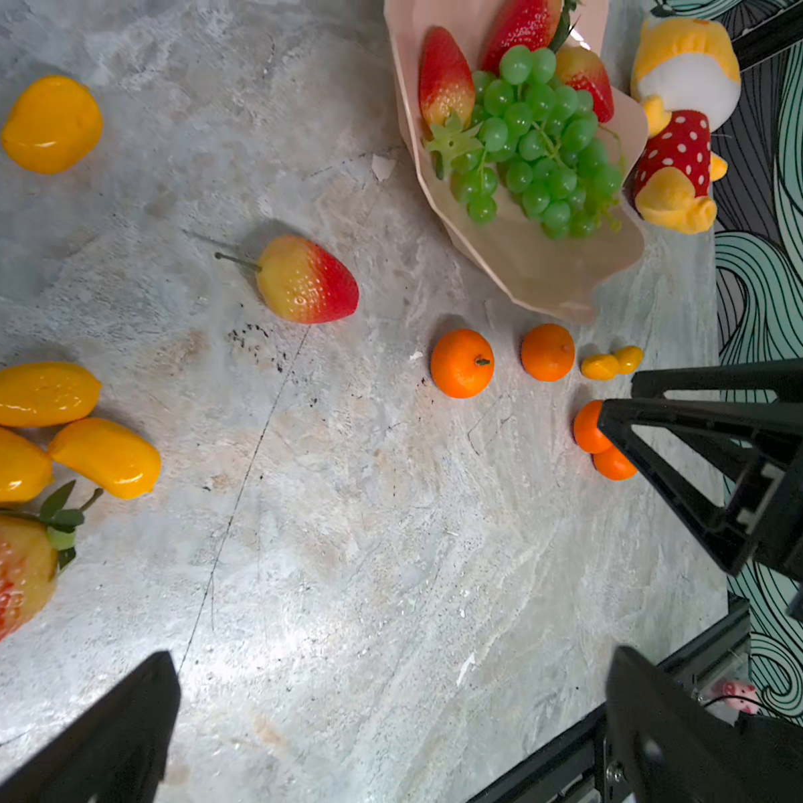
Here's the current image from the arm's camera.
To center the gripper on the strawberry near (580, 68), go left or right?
Right.

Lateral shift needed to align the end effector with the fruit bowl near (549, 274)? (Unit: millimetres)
Right: 118 mm.

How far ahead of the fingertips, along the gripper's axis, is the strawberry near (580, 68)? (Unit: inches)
About 12 in.

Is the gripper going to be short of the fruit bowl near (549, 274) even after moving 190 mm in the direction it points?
Yes.

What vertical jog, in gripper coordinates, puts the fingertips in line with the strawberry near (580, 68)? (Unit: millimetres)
Up: 147 mm.

